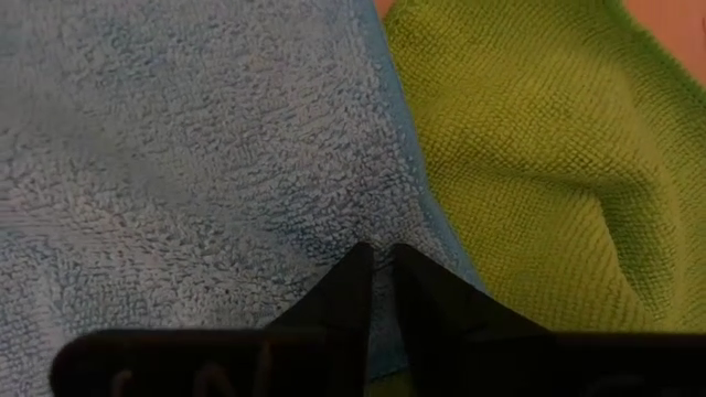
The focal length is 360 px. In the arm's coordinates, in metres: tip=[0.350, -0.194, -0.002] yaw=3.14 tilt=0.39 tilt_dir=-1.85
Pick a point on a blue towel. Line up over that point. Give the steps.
Blue towel: pixel (166, 165)
Where the gripper would land: (388, 264)
Offset right in the image ≈ -0.064 m
Offset up in the image ≈ 0.030 m
Image right, in the arm's axes = (cos(yaw), sin(yaw)) = (cos(3.14), sin(3.14)) = (-1.000, 0.002)
Image up, in the arm's axes = (-sin(yaw), cos(yaw)) = (-0.002, -1.000)
Move = offset right × image right + offset up × image up = -0.064 × (-1.000, 0.002) + 0.030 × (-0.002, -1.000) = (0.064, -0.030) m
Goal = tip + move = (0.350, -0.194) + (0.064, -0.030) = (0.414, -0.224) m
Length of the move = √(0.064² + (-0.030)²) = 0.071 m
Lined up before moving (within 0.02 m)? 0.071 ≥ 0.02, so no
